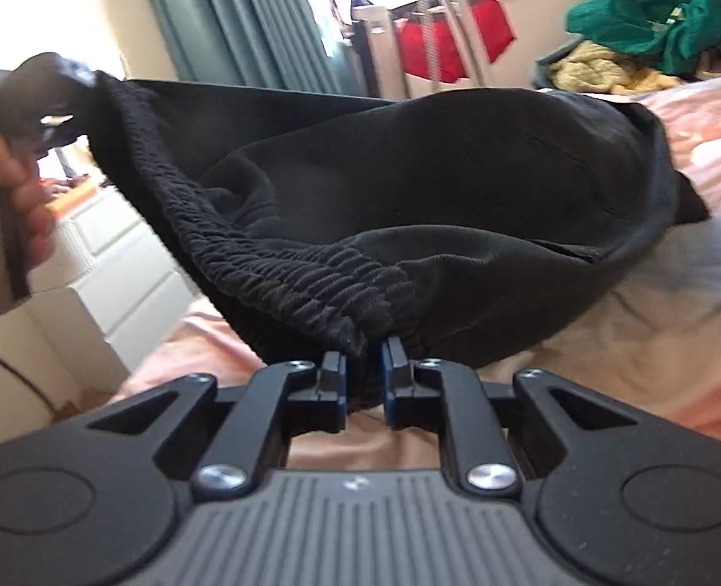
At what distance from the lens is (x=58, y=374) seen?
4.486 ft

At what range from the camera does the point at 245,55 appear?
1846mm

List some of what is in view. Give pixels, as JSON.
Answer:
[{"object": "black garment", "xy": [413, 197]}]

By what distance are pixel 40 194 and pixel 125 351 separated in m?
1.152

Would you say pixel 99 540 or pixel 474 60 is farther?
pixel 474 60

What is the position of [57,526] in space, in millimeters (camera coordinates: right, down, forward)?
(-40, 33, 46)

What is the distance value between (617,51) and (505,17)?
15.79 inches

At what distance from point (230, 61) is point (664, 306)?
2093 millimetres

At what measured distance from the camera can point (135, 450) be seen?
0.066m

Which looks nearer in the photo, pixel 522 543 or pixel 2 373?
pixel 522 543

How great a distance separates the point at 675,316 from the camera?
0.285 metres

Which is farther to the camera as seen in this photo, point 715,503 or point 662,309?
point 662,309

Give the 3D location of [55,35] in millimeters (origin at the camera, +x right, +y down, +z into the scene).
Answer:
(-1210, -962, 1318)

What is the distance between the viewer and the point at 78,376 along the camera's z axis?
55.38 inches

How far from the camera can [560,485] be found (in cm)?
5.9

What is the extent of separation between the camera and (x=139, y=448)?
0.217 feet

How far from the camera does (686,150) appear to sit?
0.459 m

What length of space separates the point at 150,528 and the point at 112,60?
209.9cm
